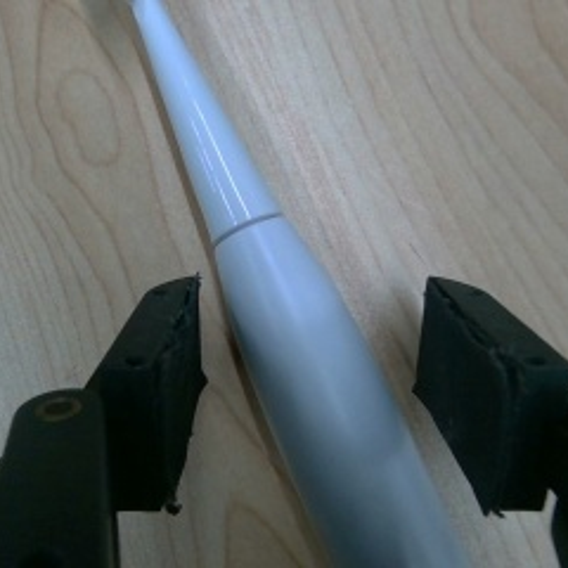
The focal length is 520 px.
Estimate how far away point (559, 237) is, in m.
0.12
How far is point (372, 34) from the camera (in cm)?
12.7
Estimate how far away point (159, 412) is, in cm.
7.1
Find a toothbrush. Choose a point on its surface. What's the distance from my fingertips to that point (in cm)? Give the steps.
Where the fingertips would meet: pixel (309, 323), depth ≈ 11.2 cm
Toothbrush: pixel (337, 424), depth ≈ 9.7 cm
Ahead = object depth - fingertip depth = 9.7 - 11.2 = -1.5 cm
Right of the fingertips ≈ 0.4 cm
Down from the fingertips ≈ 1.8 cm
Straight-line distance = √(ahead² + right² + down²) = √((-1.5)² + 0.4² + 1.8²) = 2.4 cm
